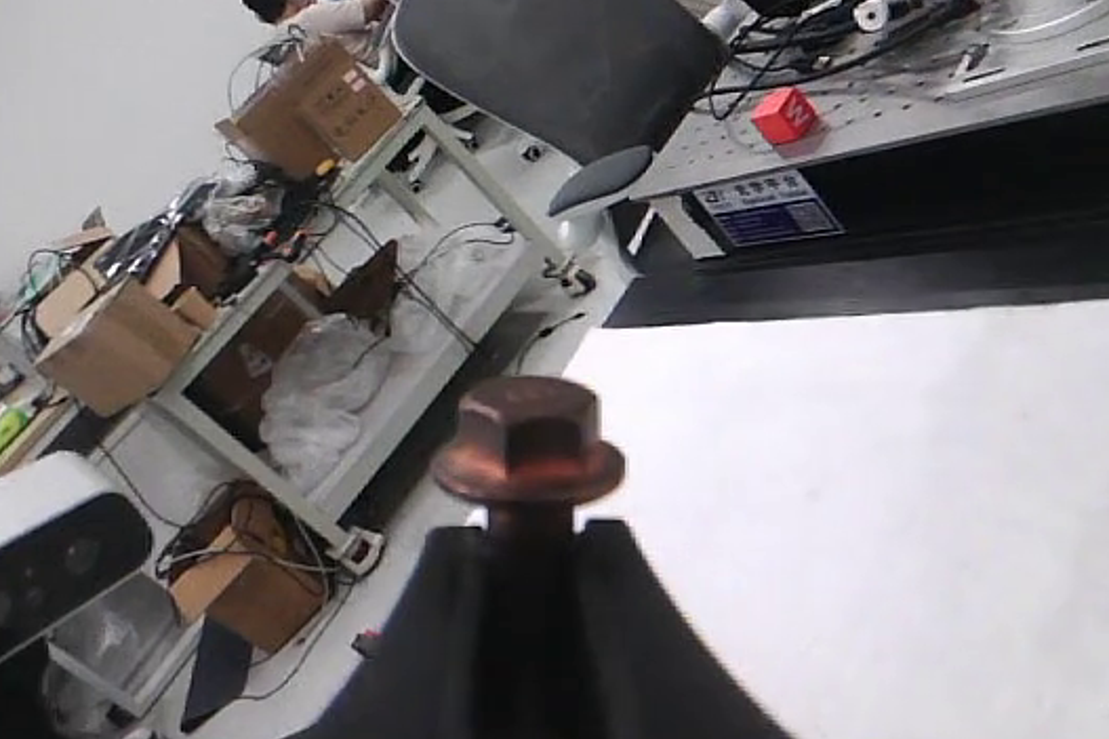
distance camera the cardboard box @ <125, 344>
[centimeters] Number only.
208

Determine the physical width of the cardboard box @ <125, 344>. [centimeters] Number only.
21

